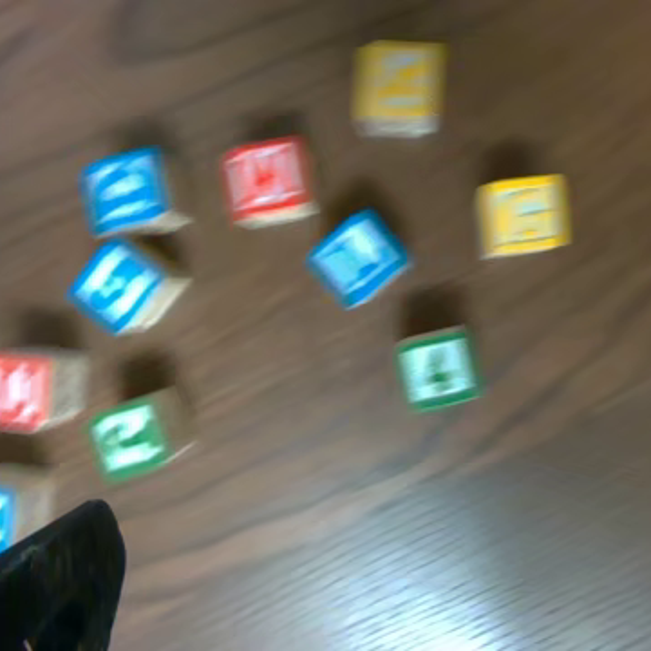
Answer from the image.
Operator: Would the gripper have to move left or right to meet the green-lettered cube seen at column 436, row 360?
Robot: right
Operator: relative position of the red-framed cube seen at column 264, row 165 wrt fingertips in gripper coords
I need it in centimetres.
Robot: left by 6.0, up by 2.8, forward by 18.7
Operator: In which direction and by how much should the end effector translate sideways to align with the yellow cube seen at column 525, row 225? I need it in centimetres.
Robot: right by 5.2
